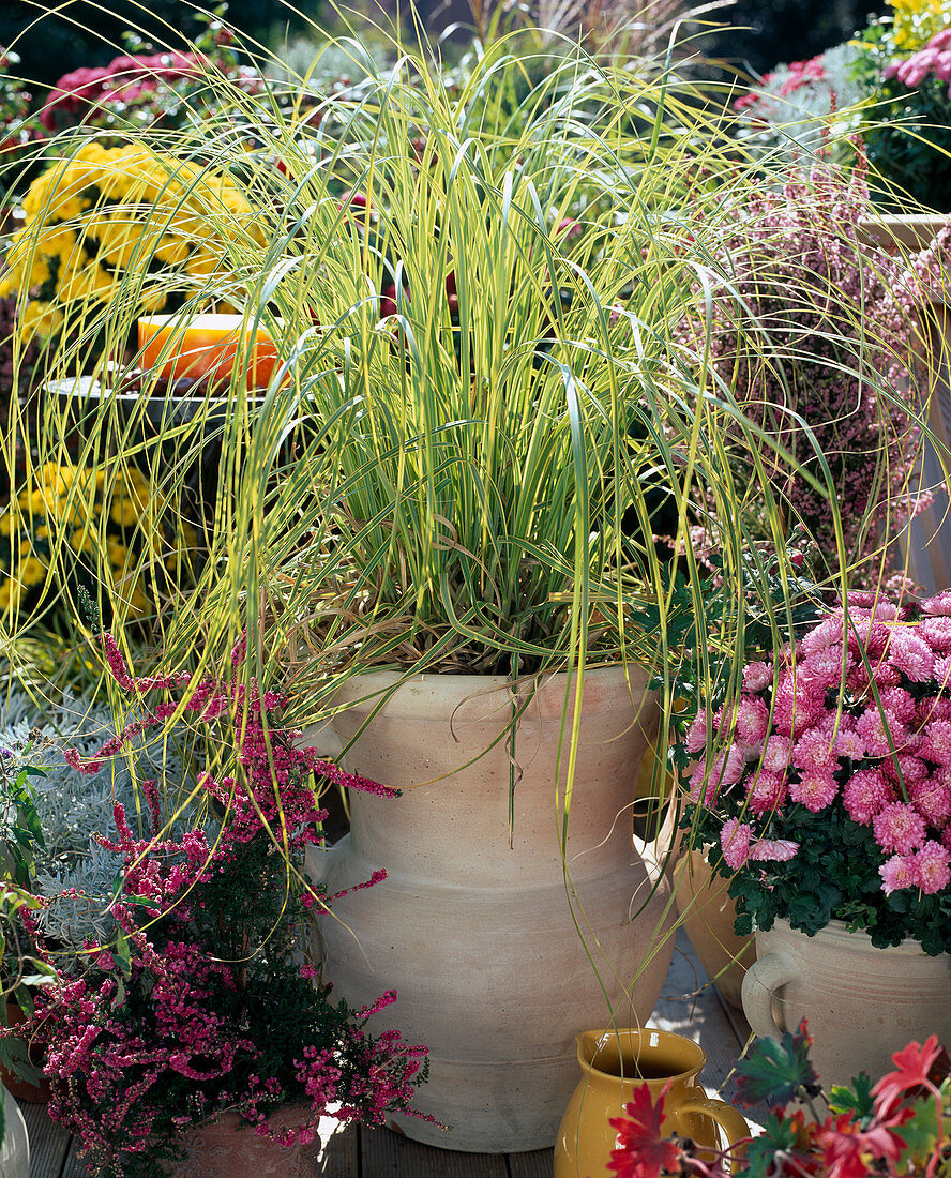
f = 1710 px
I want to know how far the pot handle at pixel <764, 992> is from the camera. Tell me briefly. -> 1.47 m from the camera.
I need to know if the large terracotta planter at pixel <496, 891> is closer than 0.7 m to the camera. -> No
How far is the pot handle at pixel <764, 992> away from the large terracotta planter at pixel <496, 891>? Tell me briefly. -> Close to 0.25 m.
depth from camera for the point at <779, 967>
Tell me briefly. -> I'd estimate 1.46 m.
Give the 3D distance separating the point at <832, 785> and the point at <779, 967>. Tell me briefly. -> Approximately 0.17 m.
